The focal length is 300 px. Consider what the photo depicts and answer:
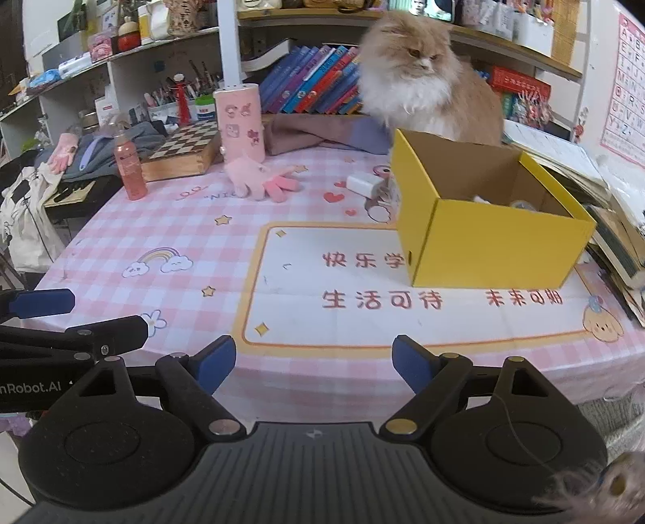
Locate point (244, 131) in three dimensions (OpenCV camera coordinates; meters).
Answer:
(-0.128, -0.258, 0.515)

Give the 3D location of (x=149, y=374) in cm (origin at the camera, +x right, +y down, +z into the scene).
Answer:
(-4.9, 3.2, 7.8)

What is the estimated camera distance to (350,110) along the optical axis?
715mm

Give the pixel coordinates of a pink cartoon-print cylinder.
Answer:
(242,121)

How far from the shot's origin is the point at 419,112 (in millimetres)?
449

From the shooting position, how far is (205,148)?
544 millimetres

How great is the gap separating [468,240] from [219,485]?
307 mm

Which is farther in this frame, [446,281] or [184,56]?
[184,56]

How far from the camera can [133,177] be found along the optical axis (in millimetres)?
469

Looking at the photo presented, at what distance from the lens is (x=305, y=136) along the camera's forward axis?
2.048ft

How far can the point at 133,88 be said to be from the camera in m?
0.721

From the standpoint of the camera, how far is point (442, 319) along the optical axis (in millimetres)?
301

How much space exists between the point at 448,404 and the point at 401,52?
0.504 meters

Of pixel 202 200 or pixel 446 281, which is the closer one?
pixel 446 281

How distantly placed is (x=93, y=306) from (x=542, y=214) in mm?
540

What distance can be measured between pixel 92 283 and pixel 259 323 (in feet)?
0.849

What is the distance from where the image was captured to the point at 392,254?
37.8 centimetres

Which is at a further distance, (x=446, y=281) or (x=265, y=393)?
(x=446, y=281)
